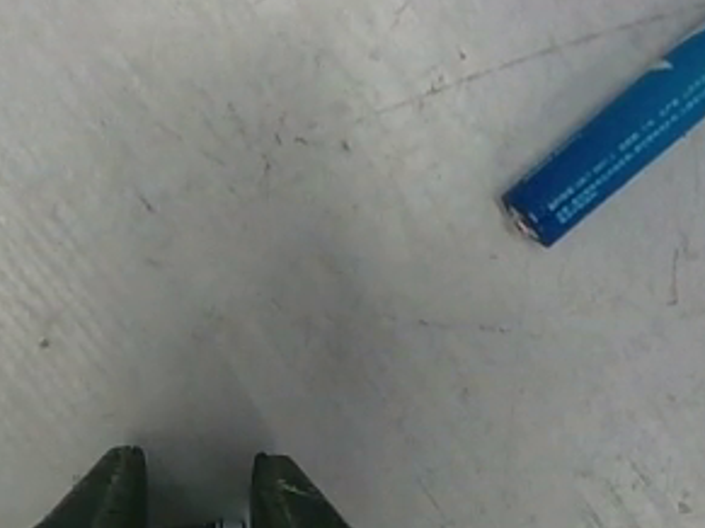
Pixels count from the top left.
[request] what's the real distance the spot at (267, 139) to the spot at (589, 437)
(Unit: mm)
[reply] roughly 68 mm
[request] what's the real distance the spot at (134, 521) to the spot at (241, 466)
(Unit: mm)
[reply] roughly 24 mm
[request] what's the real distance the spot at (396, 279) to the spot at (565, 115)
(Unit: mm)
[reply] roughly 33 mm
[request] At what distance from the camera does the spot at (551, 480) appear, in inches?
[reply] roughly 6.0 in
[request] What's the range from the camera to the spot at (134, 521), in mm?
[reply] roughly 126 mm
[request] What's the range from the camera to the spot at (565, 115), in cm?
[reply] roughly 14.5 cm
